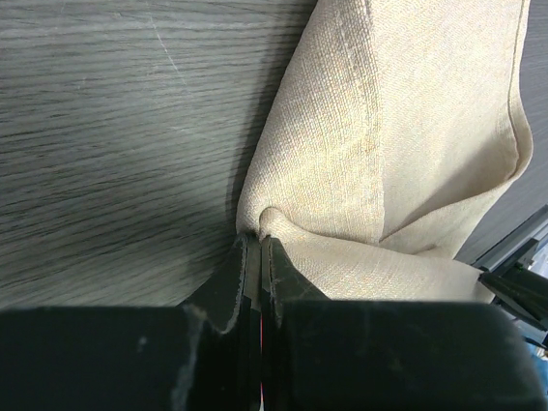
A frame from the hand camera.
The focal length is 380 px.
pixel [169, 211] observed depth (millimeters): 125
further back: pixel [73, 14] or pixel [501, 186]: pixel [501, 186]
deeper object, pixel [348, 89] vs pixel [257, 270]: pixel [348, 89]
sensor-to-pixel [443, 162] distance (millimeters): 231
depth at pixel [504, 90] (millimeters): 245
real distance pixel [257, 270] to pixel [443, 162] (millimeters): 172
